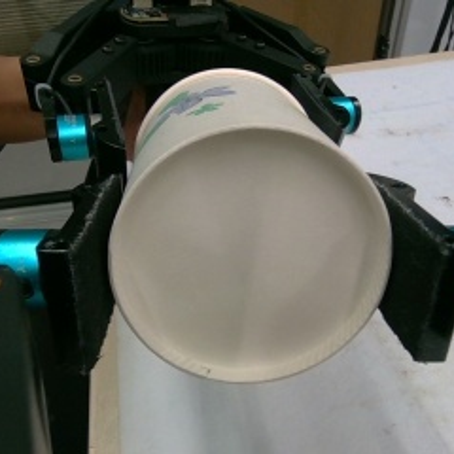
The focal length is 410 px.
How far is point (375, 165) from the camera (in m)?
0.367
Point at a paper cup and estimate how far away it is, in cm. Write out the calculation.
Pixel: (248, 243)
Opposite edges: (138, 334), (331, 142)
Size in the image = √((331 - 138)² + (334 - 142)²) = 272 px
Physical size ≈ 5.4 cm
Distance = focal length · physical size / size in the image = 410 · 5.4 / 272 = 8.1 cm
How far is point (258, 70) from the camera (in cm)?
17.2
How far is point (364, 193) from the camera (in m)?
0.078
